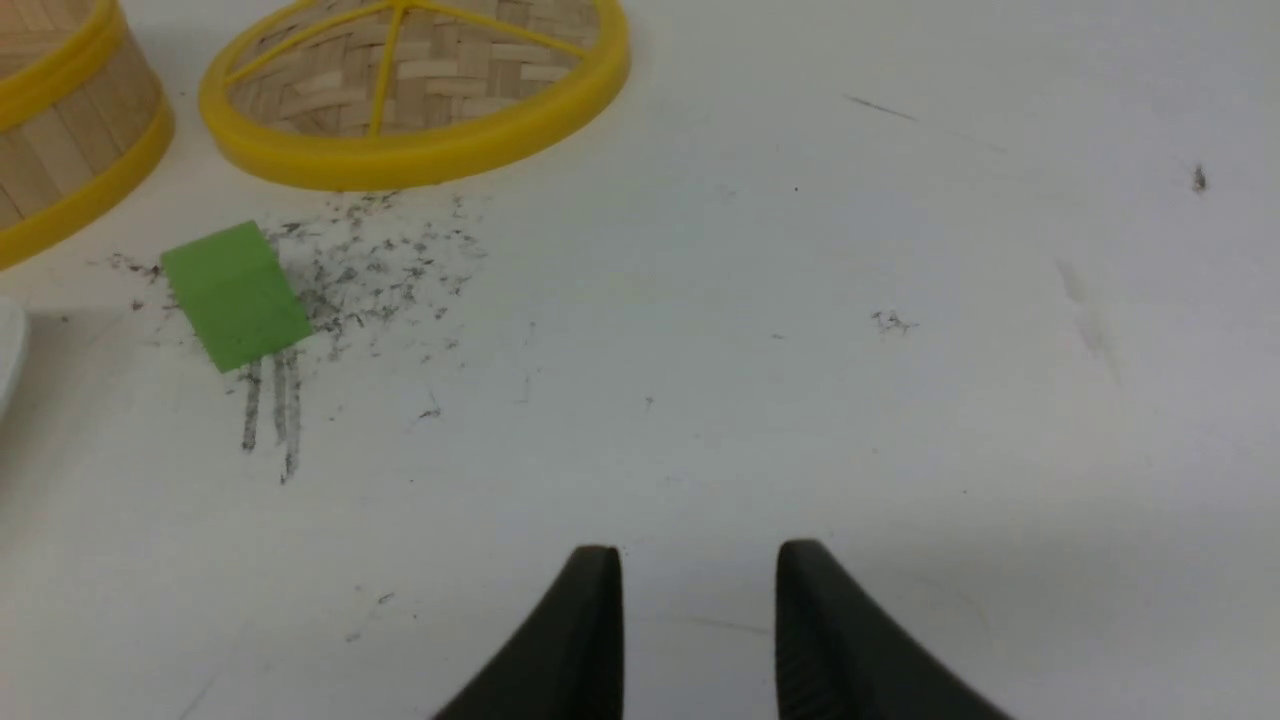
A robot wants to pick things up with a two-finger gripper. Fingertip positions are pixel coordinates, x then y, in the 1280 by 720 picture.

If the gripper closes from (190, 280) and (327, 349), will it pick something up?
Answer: Yes

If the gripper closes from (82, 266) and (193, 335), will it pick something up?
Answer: No

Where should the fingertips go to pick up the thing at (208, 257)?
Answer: [[168, 347], [323, 286]]

